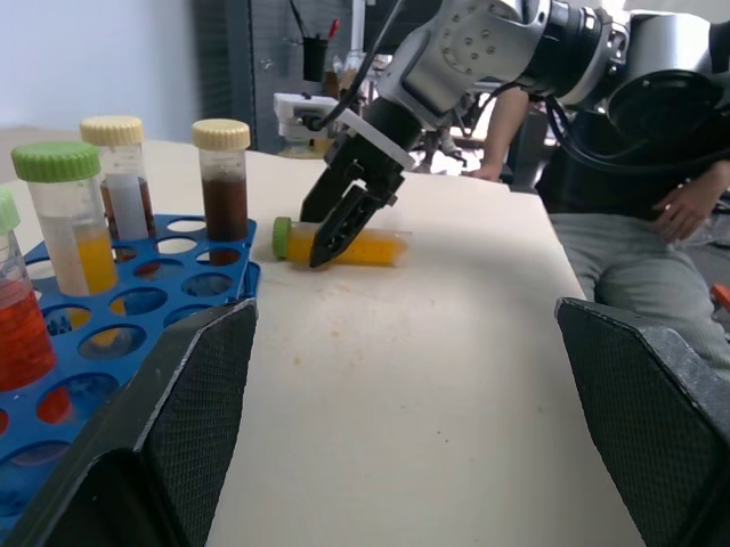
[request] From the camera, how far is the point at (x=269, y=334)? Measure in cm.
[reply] Close to 28.8 cm.
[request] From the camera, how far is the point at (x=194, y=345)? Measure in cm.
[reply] Close to 7.1 cm.
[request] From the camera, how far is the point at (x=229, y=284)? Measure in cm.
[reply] Close to 25.8 cm.
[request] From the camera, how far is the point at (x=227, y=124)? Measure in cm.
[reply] Close to 27.8 cm.
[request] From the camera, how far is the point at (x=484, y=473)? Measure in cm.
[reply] Close to 20.6 cm.
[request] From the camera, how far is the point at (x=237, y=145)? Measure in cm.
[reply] Close to 27.5 cm.
